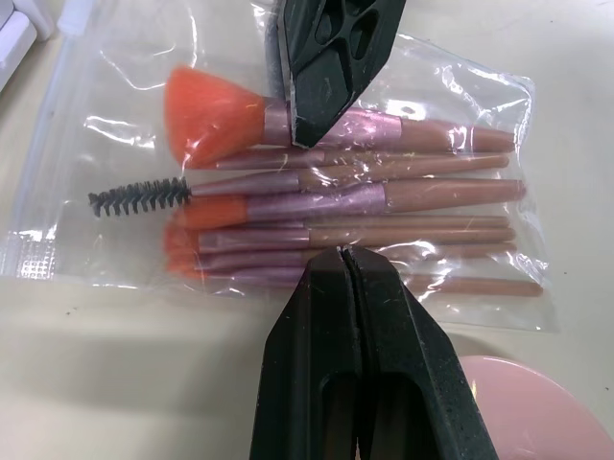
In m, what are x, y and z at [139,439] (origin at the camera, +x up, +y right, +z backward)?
(-0.050, -0.039, -0.088)

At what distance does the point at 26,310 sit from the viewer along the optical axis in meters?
0.10

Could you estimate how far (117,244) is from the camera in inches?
4.15

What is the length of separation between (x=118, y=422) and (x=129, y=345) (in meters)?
0.02

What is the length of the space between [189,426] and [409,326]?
6.1 centimetres

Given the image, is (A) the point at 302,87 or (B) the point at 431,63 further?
(B) the point at 431,63

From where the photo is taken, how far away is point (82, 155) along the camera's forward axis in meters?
0.11

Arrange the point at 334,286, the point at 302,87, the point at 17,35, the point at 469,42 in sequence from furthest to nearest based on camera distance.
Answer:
1. the point at 469,42
2. the point at 17,35
3. the point at 302,87
4. the point at 334,286

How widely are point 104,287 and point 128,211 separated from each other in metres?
0.02

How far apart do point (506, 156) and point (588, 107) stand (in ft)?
0.17

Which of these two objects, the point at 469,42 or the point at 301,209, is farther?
the point at 469,42

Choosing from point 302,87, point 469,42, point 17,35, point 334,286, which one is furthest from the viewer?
point 469,42

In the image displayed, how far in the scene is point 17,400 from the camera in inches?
3.61

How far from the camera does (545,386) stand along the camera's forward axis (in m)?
0.09

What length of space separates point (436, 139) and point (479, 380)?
71 millimetres

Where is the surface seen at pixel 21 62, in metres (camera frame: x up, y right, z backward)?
(0.058, -0.099, -0.131)

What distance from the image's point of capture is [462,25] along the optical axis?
6.72 inches

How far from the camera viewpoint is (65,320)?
0.10m

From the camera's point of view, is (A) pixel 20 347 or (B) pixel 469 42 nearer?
(A) pixel 20 347

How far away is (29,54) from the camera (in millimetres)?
133

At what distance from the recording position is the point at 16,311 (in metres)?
0.10

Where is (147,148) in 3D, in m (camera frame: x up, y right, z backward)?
(0.024, -0.048, -0.114)

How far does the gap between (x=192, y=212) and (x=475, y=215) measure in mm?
87
